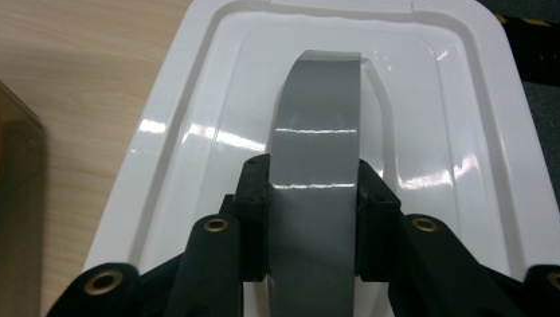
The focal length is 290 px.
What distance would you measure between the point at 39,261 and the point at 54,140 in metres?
0.092

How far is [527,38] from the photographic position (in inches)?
43.92

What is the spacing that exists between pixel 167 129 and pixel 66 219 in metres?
0.138

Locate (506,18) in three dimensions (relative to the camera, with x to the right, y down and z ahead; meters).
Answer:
(0.927, -0.574, 1.192)

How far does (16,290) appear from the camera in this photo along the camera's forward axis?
176 mm

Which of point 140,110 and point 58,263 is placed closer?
point 58,263

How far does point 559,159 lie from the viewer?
891mm

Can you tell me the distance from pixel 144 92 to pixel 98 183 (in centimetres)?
8.5

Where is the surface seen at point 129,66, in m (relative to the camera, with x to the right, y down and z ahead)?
(-0.135, -0.082, 0.259)

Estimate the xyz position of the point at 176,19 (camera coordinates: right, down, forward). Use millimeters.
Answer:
(-103, -138, 287)

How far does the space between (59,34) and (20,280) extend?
0.224m

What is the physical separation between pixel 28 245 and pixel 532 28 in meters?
1.598

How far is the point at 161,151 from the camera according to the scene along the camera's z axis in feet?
0.369

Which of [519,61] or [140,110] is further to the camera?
[519,61]

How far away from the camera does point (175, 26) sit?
28.3 centimetres

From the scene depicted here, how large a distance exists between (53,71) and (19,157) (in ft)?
0.290

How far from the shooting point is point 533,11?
1.239m

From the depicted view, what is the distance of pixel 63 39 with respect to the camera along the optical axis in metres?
0.274

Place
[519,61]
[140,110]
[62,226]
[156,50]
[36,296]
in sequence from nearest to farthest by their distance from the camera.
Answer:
[36,296]
[62,226]
[140,110]
[156,50]
[519,61]

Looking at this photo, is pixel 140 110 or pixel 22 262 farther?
pixel 140 110

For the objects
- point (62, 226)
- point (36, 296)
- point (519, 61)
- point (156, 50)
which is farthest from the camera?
point (519, 61)

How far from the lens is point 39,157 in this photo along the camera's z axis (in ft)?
0.713

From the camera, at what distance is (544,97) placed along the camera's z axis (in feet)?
3.265
